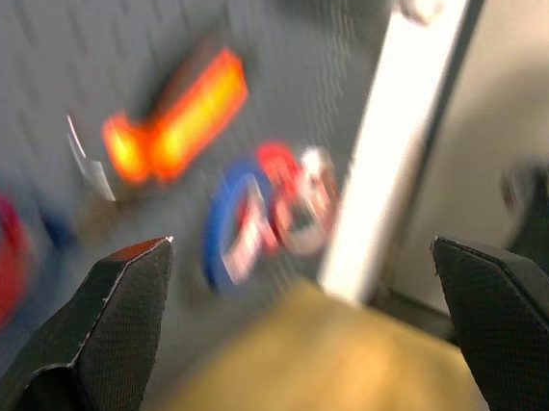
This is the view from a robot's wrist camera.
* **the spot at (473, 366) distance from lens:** 84 mm
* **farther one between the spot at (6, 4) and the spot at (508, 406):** the spot at (6, 4)
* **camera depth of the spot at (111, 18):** 226 mm
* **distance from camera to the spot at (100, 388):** 61 mm
